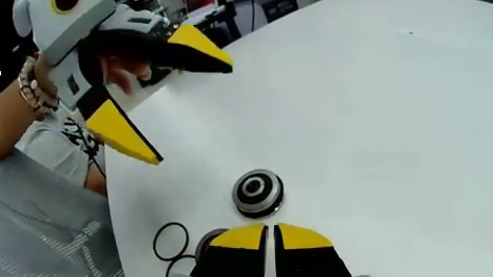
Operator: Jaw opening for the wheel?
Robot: About 4.4 centimetres
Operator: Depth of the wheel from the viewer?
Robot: About 16.9 centimetres
